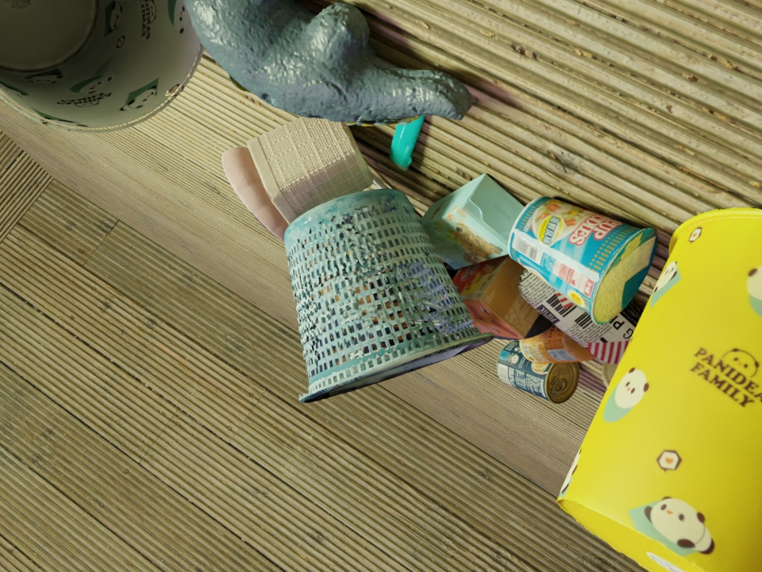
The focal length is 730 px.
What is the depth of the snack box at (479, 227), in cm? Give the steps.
Endpoints: (437, 253), (521, 203)
Actual size ≈ 11.1 cm
Apparent size = sqrt((521 - 437)^2 + (253 - 203)^2) = 98 px
Depth = focal length * actual size / apparent size = 730 * 11.1 / 98 = 82.7 cm
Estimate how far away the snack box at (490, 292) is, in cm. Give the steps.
Endpoints: (487, 260), (514, 339)
Actual size ≈ 10.1 cm
Apparent size = sqrt((514 - 487)^2 + (339 - 260)^2) = 83 px
Depth = focal length * actual size / apparent size = 730 * 10.1 / 83 = 88.8 cm
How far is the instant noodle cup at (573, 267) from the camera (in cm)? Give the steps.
Endpoints: (508, 237), (644, 278)
Actual size ≈ 13.3 cm
Apparent size = sqrt((644 - 508)^2 + (278 - 237)^2) = 142 px
Depth = focal length * actual size / apparent size = 730 * 13.3 / 142 = 68.4 cm
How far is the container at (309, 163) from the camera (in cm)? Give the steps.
Endpoints: (261, 183), (355, 141)
Actual size ≈ 11.7 cm
Apparent size = sqrt((355 - 261)^2 + (183 - 141)^2) = 103 px
Depth = focal length * actual size / apparent size = 730 * 11.7 / 103 = 82.9 cm
